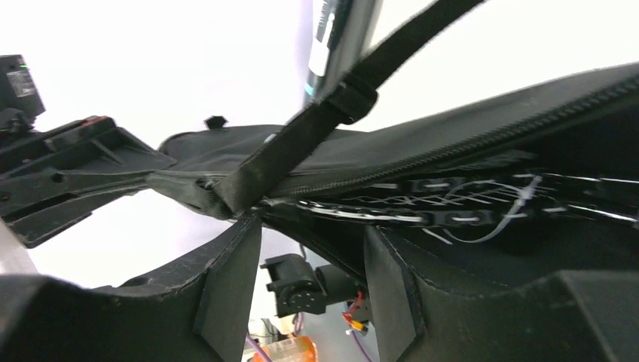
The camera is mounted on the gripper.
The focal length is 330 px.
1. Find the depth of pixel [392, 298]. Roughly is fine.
87 mm
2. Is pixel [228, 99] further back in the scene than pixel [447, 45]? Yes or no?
yes
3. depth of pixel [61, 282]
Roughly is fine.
35 mm
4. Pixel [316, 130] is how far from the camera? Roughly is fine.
122 mm
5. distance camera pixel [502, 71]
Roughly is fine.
256 mm
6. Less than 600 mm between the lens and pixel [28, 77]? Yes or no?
yes
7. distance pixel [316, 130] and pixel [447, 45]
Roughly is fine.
248 mm
